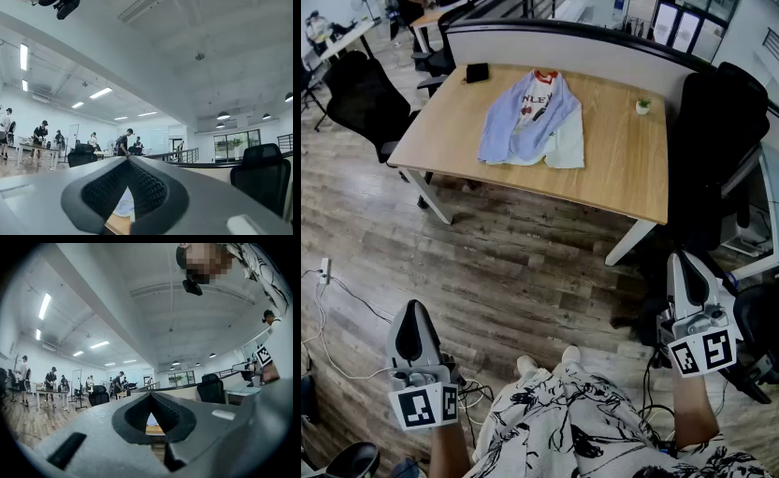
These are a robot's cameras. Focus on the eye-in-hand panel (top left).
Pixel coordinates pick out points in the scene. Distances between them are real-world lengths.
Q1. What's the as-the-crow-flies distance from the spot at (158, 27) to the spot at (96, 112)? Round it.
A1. approximately 5.7 m

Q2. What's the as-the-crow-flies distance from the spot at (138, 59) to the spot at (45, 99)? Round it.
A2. approximately 5.3 m

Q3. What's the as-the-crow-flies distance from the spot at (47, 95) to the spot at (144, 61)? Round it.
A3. approximately 5.3 m

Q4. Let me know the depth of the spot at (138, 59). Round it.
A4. approximately 1.9 m

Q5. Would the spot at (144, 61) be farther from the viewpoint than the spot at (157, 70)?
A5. no

